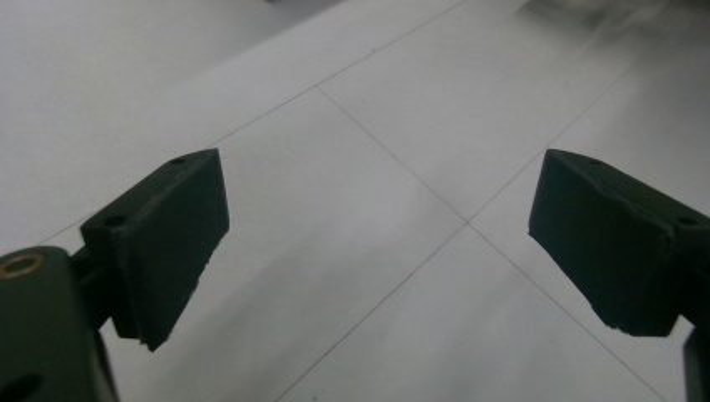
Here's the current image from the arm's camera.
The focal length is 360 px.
The camera sees the surface at (87, 84) at a depth of 16.0 cm.
The surface at (635, 153) is at a depth of 16.3 cm.
From the lens, the surface at (312, 280) is about 12.5 cm away.
The scene depth at the surface at (399, 247) is 13.4 cm.
The surface at (283, 208) appears at a camera distance of 13.8 cm.
The surface at (285, 37) lies at roughly 18.3 cm from the camera.
